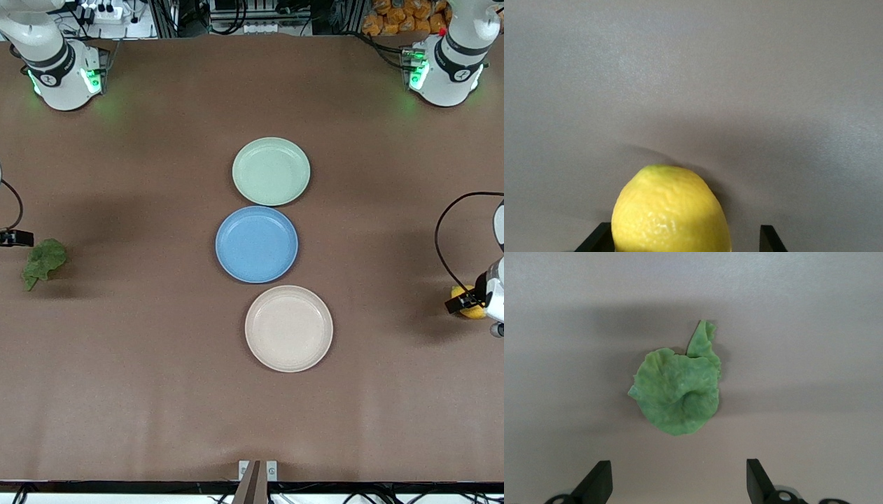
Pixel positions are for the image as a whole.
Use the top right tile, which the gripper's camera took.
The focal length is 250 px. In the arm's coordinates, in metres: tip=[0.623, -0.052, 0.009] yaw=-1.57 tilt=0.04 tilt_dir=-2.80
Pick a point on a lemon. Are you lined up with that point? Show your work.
Lemon: pixel (670, 228)
Spot straight below the gripper: (687, 236)
Gap right in the picture ≈ -0.005 m
Gap up in the picture ≈ 0.025 m
Picture right, in the arm's axes = (cos(yaw), sin(yaw)) = (cos(-1.57), sin(-1.57)) = (0.001, -1.000)
Picture up, in the arm's axes = (-sin(yaw), cos(yaw)) = (1.000, 0.001)
Move = gap right × picture right + gap up × picture up = -0.005 × (0.001, -1.000) + 0.025 × (1.000, 0.001) = (0.025, 0.005) m
Goal = tip + move = (0.623, -0.052) + (0.025, 0.005) = (0.648, -0.047) m
Distance to move = √(0.025² + 0.005²) = 0.025 m
Lined up (within 0.02 m)? 0.025 ≥ 0.02, so no
